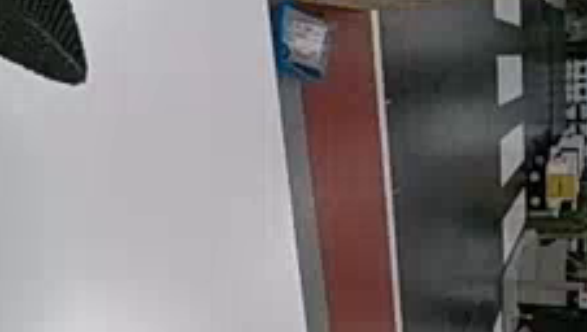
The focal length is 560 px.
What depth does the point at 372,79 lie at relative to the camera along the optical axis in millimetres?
2983

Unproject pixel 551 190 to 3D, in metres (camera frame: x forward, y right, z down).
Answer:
(7.992, 3.716, 0.358)

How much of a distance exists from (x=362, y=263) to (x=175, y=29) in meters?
2.47

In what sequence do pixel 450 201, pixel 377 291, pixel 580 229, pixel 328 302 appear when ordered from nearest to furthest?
pixel 328 302
pixel 377 291
pixel 450 201
pixel 580 229

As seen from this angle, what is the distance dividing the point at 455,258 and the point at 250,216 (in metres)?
4.19

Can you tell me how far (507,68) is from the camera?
6764mm

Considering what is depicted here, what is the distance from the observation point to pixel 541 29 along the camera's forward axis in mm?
9389

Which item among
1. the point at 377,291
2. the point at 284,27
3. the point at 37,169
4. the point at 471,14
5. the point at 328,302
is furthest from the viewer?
the point at 471,14

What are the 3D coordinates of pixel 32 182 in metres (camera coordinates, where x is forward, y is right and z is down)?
(0.322, -0.148, 0.010)

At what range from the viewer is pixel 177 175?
428mm

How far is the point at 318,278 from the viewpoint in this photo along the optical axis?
2379 mm

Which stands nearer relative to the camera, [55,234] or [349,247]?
[55,234]

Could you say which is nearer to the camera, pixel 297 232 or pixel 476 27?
pixel 297 232

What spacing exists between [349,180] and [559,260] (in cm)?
771.8

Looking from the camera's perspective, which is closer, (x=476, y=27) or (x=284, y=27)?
(x=284, y=27)

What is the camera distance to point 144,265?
15.51 inches

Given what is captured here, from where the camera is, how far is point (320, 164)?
243.5cm

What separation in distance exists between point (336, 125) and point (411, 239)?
1.23 meters

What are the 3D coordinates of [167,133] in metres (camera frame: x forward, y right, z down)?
(0.421, -0.093, -0.023)

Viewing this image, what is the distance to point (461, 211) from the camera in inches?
181.97

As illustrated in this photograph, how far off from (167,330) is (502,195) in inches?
252.64

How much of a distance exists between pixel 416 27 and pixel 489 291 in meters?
3.09

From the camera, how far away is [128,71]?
0.39 metres
